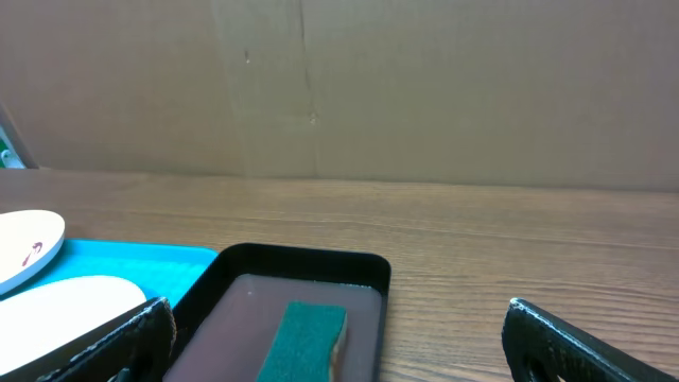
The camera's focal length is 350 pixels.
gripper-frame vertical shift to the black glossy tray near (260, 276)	18.2 cm down
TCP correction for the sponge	2.7 cm left, then 15.2 cm down
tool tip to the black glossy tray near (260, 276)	31.7 cm
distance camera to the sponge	25.6 cm
